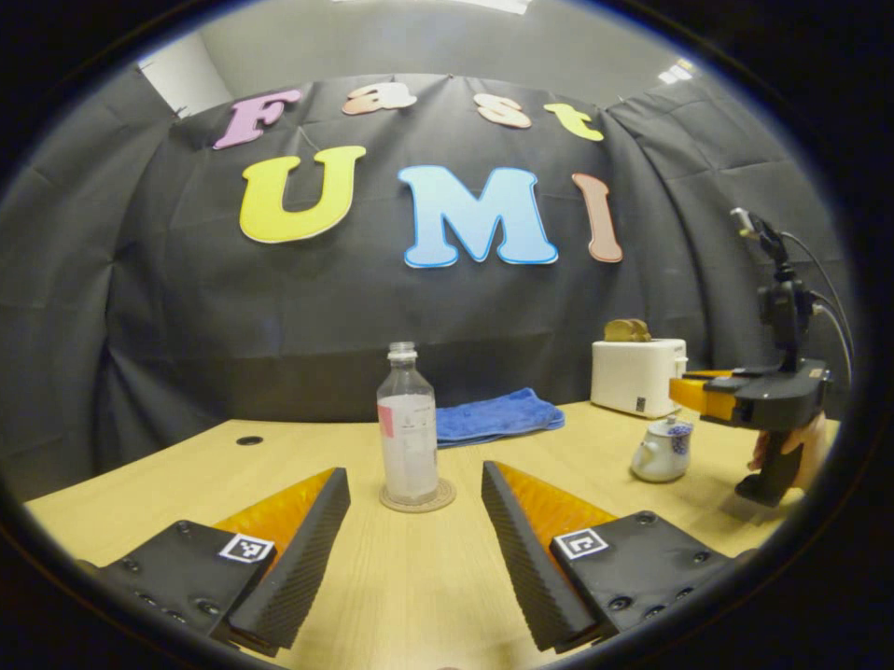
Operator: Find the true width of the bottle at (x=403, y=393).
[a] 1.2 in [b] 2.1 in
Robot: b
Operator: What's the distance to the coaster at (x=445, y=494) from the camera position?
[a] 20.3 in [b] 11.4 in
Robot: b
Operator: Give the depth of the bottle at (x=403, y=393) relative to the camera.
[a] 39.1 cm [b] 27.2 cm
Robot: b
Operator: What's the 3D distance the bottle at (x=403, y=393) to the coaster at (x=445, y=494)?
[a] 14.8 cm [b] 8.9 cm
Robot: a
